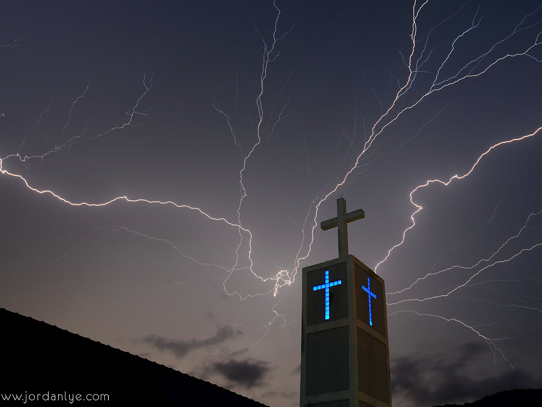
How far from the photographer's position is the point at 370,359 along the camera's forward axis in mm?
13680

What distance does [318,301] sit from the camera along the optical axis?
14484 millimetres

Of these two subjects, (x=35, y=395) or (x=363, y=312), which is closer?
(x=35, y=395)

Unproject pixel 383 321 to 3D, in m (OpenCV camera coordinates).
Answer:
(3.32, 3.49, 14.93)

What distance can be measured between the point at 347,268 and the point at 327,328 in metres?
1.73

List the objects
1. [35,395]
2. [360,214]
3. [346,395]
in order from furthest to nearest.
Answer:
[360,214]
[346,395]
[35,395]

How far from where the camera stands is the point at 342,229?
15734 millimetres

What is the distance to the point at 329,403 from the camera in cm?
1302

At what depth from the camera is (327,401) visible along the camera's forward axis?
13068 millimetres

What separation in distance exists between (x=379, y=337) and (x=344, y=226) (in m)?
3.50

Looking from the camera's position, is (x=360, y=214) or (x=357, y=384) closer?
(x=357, y=384)

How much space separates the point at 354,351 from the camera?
1301 cm

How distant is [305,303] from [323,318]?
0.85 m

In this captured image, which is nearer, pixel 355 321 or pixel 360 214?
pixel 355 321

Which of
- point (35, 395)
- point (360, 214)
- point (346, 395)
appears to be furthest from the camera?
point (360, 214)

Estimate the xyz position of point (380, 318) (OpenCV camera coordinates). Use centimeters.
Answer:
(319, 336, 1480)

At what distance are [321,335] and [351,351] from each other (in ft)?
3.86

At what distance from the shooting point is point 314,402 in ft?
43.8

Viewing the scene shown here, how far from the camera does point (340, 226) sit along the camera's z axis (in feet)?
52.3

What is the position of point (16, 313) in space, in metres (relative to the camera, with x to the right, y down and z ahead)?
(-4.98, 2.16, 10.01)

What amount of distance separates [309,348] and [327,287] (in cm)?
175

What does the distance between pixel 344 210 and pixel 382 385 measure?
5409 mm

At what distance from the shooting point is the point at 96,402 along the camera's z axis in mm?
9527
